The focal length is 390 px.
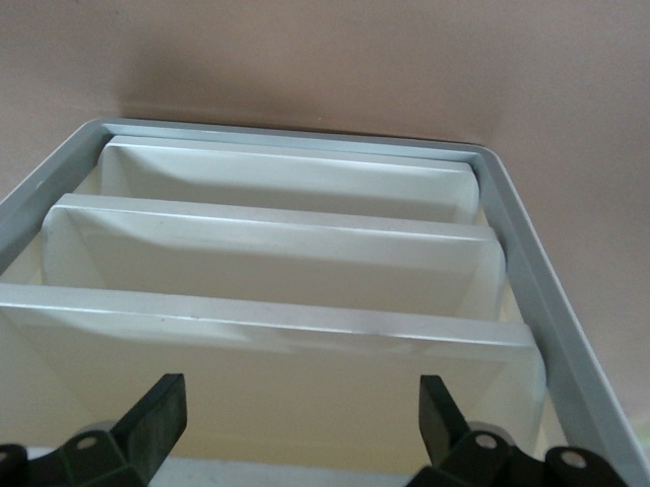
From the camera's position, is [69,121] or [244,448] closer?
[244,448]

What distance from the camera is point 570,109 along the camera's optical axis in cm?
25.2

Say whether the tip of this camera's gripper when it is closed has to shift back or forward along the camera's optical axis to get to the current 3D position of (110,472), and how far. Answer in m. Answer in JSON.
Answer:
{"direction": "back", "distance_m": 0.078}

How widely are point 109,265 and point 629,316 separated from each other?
46.9cm

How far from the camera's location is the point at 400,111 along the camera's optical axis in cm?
26.3

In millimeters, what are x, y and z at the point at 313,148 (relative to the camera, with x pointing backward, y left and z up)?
(-273, 10, 69)

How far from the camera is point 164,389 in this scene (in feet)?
0.439

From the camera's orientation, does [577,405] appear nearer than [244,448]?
Yes

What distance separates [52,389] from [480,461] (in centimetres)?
21.1

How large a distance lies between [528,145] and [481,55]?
0.075 m

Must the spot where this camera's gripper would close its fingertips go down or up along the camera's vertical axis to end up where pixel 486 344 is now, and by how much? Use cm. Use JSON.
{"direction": "up", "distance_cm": 2.0}

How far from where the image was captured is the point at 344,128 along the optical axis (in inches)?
10.85

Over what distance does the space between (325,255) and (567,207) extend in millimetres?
206

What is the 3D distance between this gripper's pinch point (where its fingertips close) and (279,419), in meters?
0.066

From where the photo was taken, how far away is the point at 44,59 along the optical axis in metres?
0.256

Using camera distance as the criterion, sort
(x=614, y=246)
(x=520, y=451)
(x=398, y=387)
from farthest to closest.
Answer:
(x=614, y=246), (x=398, y=387), (x=520, y=451)

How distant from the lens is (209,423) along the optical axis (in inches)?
8.83

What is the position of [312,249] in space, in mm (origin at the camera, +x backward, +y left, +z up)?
(-231, 9, -1)

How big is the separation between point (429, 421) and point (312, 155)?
0.188 meters

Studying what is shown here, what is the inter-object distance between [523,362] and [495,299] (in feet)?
0.159

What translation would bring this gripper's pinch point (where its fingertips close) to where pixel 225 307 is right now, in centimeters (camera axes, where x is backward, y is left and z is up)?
(-1.2, 3.5, 3.5)

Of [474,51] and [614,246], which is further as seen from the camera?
[614,246]

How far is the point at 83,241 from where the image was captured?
230 mm

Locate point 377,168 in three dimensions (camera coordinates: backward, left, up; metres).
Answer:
(-0.271, -0.034, 0.054)

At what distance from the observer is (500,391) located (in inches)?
7.24

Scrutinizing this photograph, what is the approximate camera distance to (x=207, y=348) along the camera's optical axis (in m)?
0.184

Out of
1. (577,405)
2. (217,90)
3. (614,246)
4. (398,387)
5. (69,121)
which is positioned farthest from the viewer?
(614,246)
